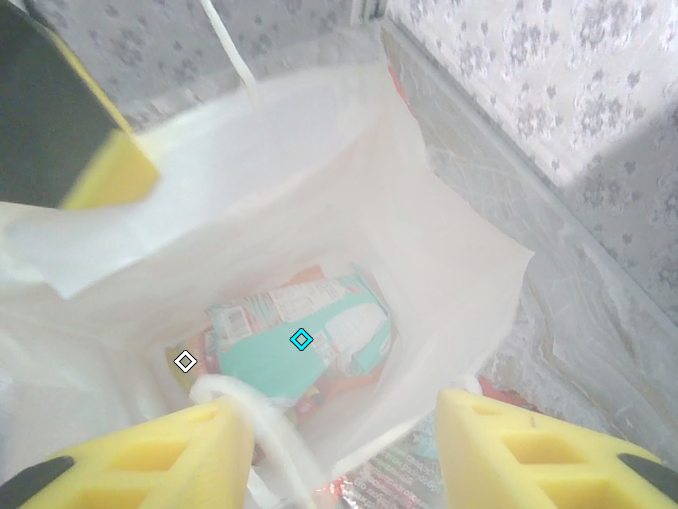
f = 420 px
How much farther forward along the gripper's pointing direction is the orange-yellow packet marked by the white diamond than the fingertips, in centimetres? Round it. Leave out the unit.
22
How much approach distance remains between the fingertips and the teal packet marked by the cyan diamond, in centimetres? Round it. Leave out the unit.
20
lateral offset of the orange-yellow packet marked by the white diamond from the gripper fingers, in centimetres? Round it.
14 left
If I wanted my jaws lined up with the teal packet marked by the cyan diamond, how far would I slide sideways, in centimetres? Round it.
3 left
